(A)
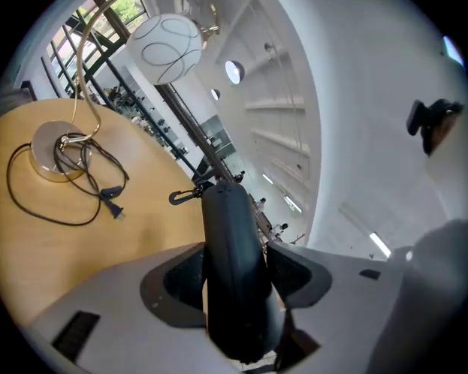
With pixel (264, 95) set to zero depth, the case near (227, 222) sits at -330.4 cm.
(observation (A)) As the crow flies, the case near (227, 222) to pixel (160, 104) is 613.1 cm.
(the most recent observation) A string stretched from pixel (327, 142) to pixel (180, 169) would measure 173.4 cm.
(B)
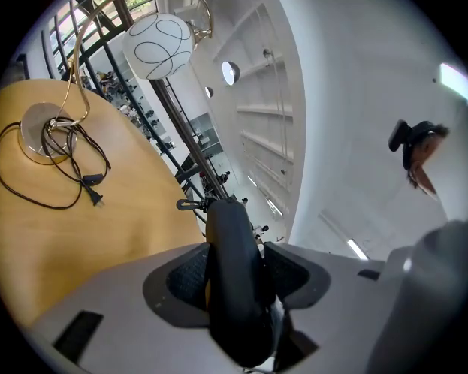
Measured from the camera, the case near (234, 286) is 6.5 cm away.
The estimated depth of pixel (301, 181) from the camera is 169.3 cm.
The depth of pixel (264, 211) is 591.3 cm.
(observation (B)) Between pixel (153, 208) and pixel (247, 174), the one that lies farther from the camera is pixel (247, 174).
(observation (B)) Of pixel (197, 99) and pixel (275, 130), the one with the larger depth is pixel (197, 99).
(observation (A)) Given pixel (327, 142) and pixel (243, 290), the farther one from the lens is pixel (327, 142).
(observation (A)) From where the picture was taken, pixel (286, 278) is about 7.1 cm away.
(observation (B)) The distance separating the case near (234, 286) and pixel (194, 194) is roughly 487.3 cm.
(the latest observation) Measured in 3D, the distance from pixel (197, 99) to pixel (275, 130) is 399.7 cm.
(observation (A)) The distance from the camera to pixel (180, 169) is 70.8 cm.
